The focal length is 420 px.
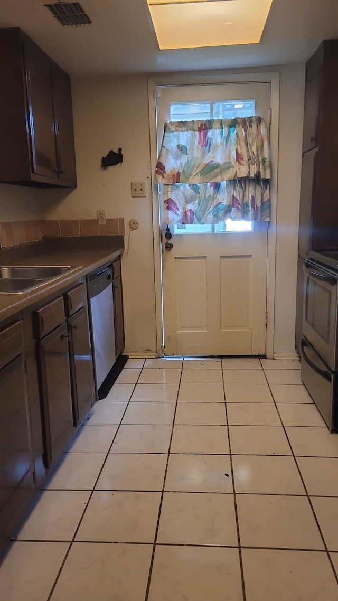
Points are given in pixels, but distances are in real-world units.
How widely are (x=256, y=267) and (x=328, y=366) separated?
117 centimetres

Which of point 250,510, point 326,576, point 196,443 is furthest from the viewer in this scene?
point 196,443

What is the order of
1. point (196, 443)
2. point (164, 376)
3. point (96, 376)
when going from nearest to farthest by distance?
point (196, 443) → point (96, 376) → point (164, 376)

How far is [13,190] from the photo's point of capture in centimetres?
277

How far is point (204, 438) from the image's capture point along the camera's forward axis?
219 centimetres

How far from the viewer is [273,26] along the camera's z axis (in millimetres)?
2248

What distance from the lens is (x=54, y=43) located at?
2.37 m

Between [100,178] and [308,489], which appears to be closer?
[308,489]

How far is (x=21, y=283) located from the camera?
209cm

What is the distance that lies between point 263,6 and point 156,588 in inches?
108

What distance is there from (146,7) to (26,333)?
162cm

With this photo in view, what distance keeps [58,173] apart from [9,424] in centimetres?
183

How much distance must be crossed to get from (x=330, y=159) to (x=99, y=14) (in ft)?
5.11

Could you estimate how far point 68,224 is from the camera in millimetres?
3219

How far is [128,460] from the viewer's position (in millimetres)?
2018

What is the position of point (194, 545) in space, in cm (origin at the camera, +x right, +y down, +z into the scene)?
(9, 87, 150)

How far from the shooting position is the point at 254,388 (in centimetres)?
277

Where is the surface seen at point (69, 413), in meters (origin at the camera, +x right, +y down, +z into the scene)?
(-0.48, 0.54, 2.03)

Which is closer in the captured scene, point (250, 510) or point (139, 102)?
point (250, 510)

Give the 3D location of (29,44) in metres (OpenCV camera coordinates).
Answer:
(-0.76, -1.39, 2.29)

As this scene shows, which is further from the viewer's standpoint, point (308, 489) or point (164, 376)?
point (164, 376)

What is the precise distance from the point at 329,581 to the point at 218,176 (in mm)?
2436

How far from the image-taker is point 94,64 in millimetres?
2740
